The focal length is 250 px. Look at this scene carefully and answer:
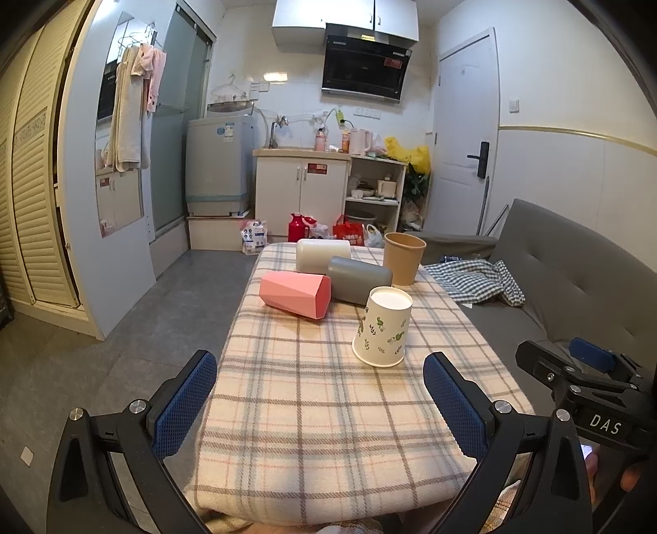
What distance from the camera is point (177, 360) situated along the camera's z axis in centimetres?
88.7

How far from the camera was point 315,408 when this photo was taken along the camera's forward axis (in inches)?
9.33

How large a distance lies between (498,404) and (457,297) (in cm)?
92.8

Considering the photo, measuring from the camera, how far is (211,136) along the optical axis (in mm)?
1534

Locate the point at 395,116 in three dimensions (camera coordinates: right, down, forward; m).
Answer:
(0.718, -1.557, 1.942)

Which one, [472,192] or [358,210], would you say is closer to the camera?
[472,192]

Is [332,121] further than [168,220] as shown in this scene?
Yes

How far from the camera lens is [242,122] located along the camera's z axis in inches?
61.07

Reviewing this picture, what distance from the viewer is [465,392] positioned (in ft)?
0.237

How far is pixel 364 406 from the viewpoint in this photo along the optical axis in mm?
243

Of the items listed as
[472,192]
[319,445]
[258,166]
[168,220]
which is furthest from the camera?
[258,166]

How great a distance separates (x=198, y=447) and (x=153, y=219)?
1663mm

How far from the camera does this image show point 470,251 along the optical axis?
1.128 meters

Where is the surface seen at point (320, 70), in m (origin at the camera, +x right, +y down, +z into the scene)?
(0.012, -1.935, 1.729)

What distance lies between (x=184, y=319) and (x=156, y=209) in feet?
2.781

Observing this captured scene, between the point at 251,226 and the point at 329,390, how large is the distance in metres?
1.761

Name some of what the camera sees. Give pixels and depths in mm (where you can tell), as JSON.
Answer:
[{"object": "grey cup", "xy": [358, 279], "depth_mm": 393}, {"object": "washing machine", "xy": [217, 165], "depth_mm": 1650}, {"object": "plaid tablecloth", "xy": [328, 393], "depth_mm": 257}, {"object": "cream cup", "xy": [323, 256]}, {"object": "brown paper cup", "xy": [404, 257], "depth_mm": 473}, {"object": "pink faceted cup", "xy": [296, 294], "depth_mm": 350}]

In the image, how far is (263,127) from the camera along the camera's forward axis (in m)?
1.948
